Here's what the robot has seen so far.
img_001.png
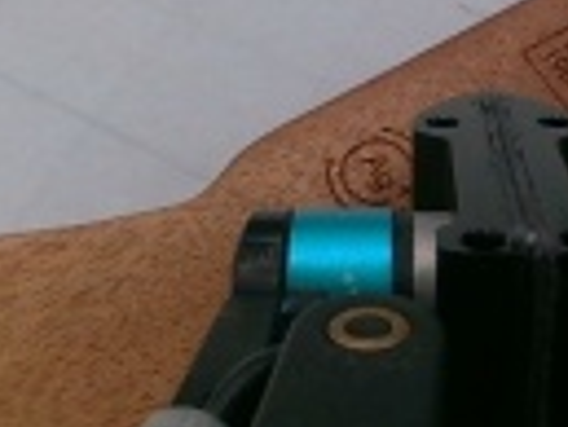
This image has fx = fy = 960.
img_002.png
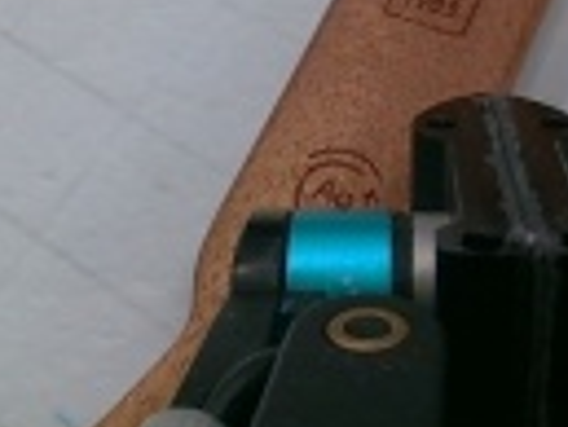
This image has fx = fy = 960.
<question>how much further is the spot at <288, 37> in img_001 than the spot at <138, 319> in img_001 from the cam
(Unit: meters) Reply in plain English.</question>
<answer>The spot at <288, 37> in img_001 is 0.031 m farther back.</answer>
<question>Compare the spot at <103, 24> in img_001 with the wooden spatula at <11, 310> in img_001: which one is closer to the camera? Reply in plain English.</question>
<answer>The nearer one is the wooden spatula at <11, 310> in img_001.</answer>
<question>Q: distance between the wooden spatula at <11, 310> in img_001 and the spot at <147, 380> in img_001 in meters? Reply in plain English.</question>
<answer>Best guess: 0.020 m.</answer>
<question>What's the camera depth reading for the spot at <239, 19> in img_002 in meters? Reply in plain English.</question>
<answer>It's roughly 0.129 m from the lens.</answer>
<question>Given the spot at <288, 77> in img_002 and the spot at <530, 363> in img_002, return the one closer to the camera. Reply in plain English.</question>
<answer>The spot at <530, 363> in img_002.</answer>
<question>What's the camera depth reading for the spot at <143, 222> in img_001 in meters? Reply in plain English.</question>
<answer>Close to 0.105 m.</answer>
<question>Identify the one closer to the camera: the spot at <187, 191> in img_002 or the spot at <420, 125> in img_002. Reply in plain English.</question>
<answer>The nearer one is the spot at <420, 125> in img_002.</answer>
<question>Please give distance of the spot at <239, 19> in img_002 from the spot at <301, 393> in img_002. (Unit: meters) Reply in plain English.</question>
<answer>Estimated: 0.077 m.</answer>
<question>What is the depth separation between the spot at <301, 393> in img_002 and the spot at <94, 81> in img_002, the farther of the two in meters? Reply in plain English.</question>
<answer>Around 0.069 m deeper.</answer>
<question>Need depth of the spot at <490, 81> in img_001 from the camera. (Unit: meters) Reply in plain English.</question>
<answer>Roughly 0.105 m.</answer>
